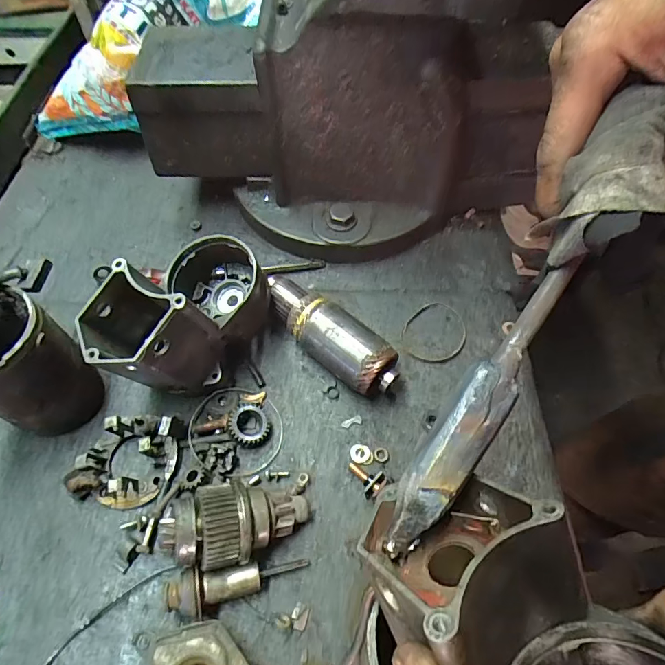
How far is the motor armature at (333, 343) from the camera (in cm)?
38.3
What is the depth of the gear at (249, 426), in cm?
36.3
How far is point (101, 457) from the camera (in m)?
0.315
